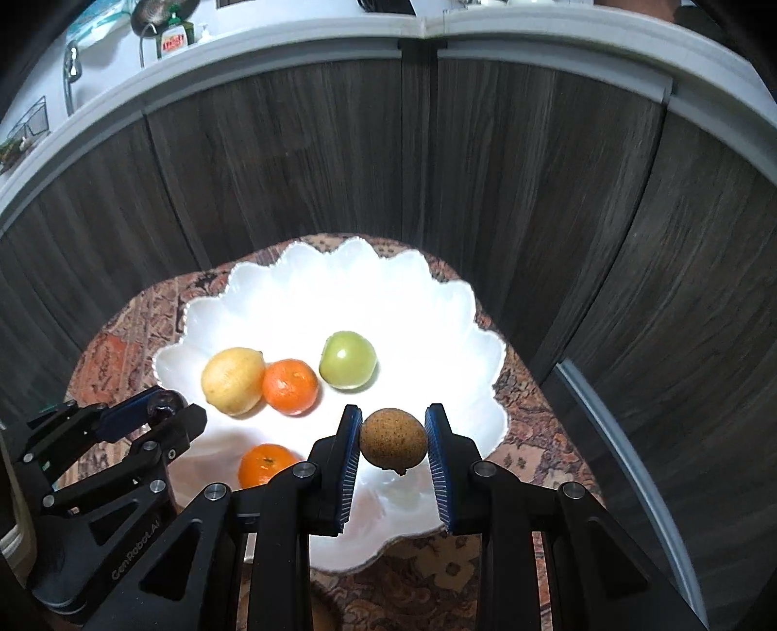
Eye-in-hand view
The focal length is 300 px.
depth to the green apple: 23cm
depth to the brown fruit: 10cm
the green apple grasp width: 4cm
